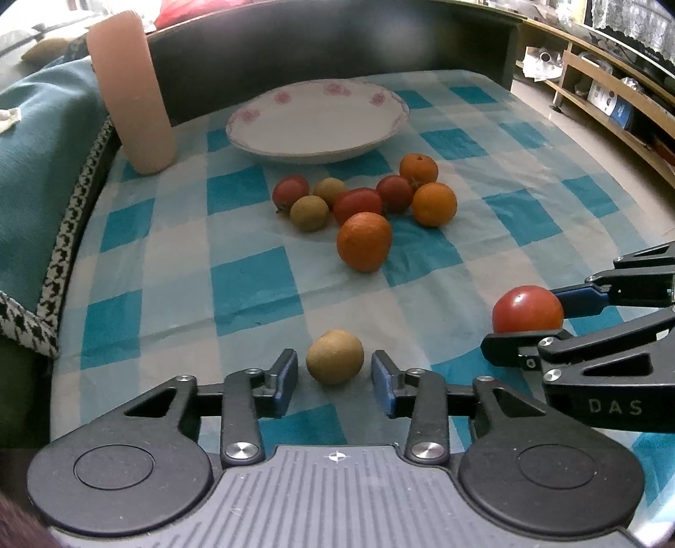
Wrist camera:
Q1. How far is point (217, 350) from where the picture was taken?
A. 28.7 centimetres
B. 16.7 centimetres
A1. B.

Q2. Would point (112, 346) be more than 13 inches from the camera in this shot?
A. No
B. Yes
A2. A.

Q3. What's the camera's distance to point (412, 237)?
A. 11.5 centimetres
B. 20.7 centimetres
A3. B.

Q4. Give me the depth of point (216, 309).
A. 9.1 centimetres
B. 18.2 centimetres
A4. B.

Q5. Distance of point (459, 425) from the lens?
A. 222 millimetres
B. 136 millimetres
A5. B.

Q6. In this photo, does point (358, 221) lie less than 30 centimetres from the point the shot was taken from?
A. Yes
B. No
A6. A.

